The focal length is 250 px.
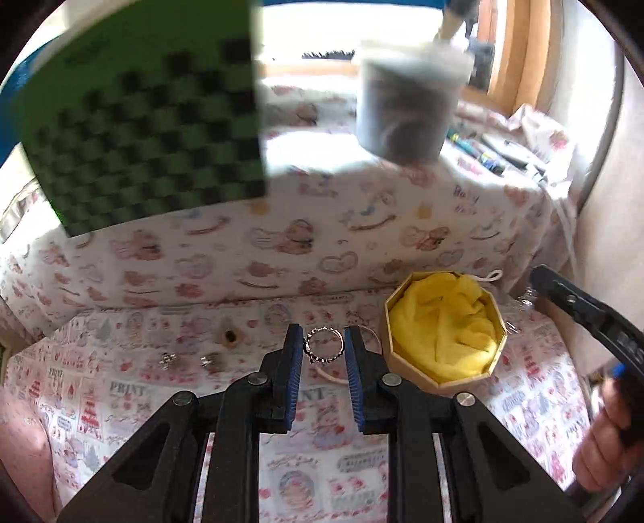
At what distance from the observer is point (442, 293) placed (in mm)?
229

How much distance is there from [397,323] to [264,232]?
14.0cm

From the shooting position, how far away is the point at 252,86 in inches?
3.35

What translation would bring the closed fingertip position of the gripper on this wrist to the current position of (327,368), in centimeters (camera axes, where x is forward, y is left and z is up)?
(7.9, -0.6, -5.5)

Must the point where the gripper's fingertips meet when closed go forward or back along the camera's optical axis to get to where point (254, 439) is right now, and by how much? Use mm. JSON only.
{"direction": "back", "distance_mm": 76}

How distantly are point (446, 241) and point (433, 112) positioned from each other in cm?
13.1

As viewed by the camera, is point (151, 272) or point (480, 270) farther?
point (480, 270)

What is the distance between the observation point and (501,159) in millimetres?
196

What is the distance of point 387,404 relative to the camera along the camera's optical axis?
70 millimetres

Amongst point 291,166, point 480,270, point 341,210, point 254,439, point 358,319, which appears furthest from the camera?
point 480,270

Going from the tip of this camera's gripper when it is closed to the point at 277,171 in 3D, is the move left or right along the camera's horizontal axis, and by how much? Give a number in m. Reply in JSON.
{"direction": "left", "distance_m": 0.029}

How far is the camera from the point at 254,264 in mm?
212

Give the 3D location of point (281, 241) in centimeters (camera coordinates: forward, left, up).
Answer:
(19.4, 3.1, 2.2)

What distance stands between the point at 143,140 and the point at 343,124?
189 mm

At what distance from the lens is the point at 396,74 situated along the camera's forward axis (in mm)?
121

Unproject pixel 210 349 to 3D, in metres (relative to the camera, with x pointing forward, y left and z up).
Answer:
(0.214, 0.107, -0.079)

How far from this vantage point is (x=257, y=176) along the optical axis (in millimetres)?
126

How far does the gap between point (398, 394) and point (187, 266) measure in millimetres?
198

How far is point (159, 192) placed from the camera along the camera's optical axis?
117 millimetres

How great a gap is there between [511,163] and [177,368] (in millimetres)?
412

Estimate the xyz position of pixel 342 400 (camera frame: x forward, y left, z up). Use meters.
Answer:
(0.190, -0.019, -0.113)

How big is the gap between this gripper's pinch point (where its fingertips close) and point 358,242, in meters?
0.103

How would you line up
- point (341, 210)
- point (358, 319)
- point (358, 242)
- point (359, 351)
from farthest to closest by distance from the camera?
1. point (358, 319)
2. point (358, 242)
3. point (341, 210)
4. point (359, 351)

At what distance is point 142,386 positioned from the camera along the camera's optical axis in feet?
0.577

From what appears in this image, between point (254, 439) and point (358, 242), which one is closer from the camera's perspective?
point (254, 439)

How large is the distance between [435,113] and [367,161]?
67 mm

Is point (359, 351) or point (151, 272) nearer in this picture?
point (359, 351)
